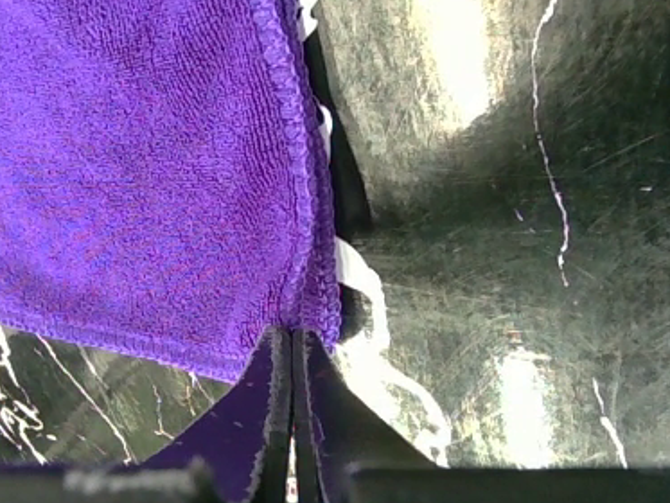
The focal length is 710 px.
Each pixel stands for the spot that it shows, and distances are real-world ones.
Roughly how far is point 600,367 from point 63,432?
9.39 inches

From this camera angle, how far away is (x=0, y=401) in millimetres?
319

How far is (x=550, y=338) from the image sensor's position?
143mm

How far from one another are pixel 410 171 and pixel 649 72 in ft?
0.15

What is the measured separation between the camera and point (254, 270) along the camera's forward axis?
0.17 m

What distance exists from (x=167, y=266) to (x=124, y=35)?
0.206 ft

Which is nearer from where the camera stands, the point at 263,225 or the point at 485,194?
the point at 485,194

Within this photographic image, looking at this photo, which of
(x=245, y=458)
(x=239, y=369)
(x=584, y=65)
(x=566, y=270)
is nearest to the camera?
(x=245, y=458)

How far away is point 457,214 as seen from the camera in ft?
0.46

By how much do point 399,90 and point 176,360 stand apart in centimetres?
11.4

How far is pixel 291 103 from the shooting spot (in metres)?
0.14

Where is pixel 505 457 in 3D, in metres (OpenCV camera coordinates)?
(0.040, 0.049, 0.168)

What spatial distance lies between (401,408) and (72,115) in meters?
0.11

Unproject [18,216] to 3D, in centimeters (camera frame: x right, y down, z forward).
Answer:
(-9.6, -1.1, 20.9)

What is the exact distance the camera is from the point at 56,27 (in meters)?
0.16

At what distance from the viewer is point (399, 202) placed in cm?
14.4

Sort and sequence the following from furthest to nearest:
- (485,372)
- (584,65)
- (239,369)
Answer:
(239,369)
(485,372)
(584,65)

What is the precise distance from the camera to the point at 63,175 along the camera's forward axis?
187 mm

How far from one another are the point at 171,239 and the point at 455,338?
0.08m

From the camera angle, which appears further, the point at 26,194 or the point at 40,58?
the point at 26,194

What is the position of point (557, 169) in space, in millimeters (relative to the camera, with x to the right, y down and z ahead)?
(38, -14, 124)

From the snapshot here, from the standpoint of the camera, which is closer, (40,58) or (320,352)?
(320,352)

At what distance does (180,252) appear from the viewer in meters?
0.18
